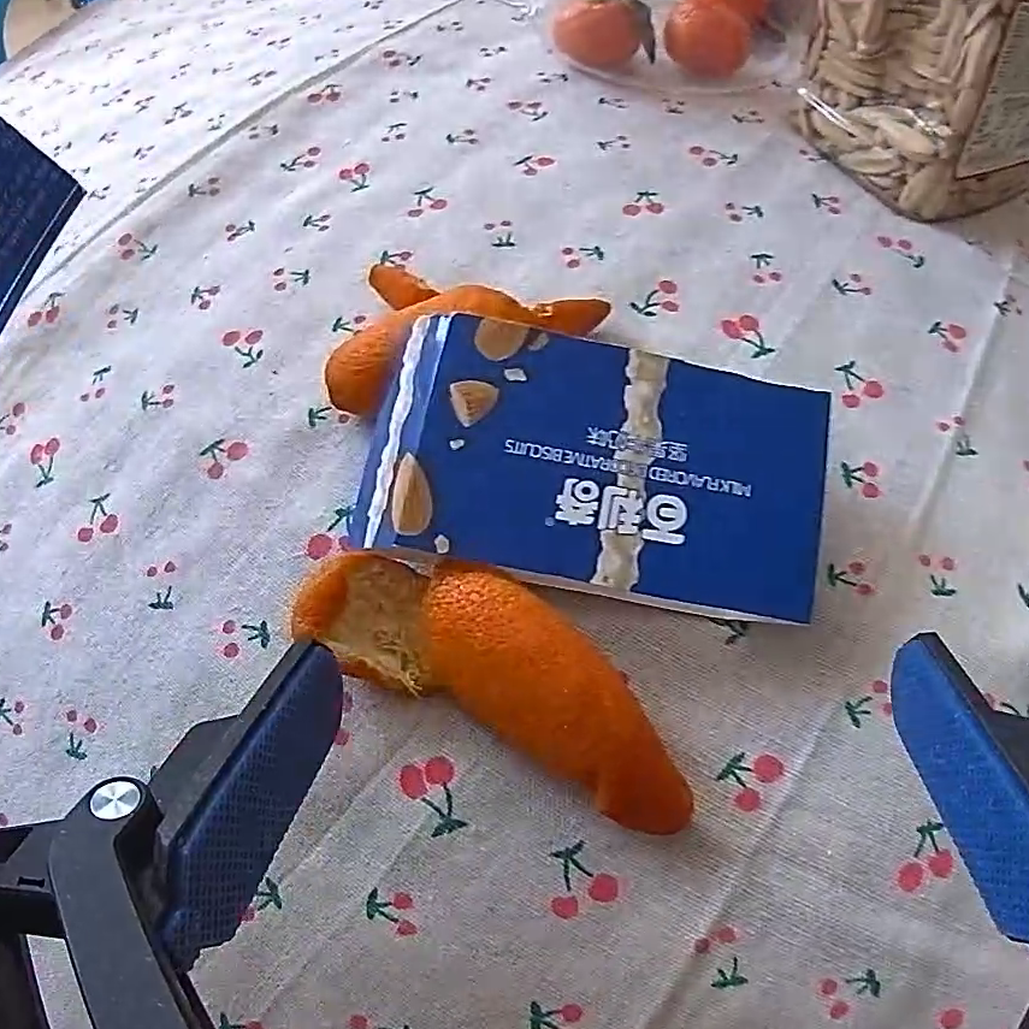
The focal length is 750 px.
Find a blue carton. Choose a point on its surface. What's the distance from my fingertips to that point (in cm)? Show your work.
Where the fingertips would meet: at (629, 653), depth ≈ 12.9 cm
Blue carton: at (545, 457), depth ≈ 15.8 cm
Forward = object depth - fingertip depth = 15.8 - 12.9 = 2.9 cm
Right of the fingertips ≈ -1.8 cm
Down from the fingertips ≈ -3.4 cm
Total distance = √(forward² + right² + down²) = √(2.9² + (-1.8)² + (-3.4)²) = 4.8 cm
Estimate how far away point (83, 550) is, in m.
0.164
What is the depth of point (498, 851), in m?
0.135
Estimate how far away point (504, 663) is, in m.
0.139
